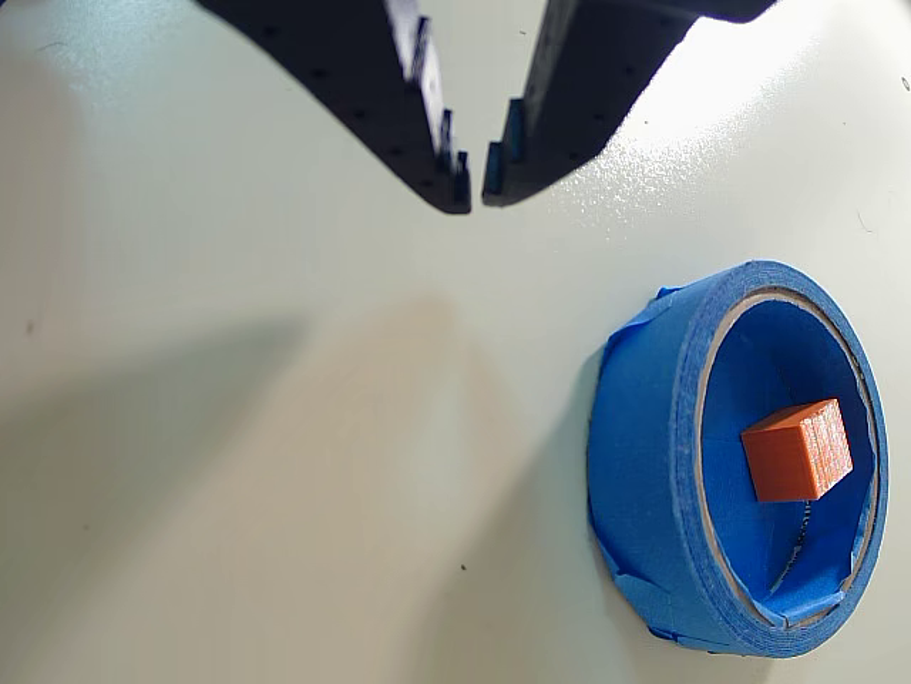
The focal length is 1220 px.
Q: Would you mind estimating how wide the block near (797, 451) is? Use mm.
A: 15 millimeters
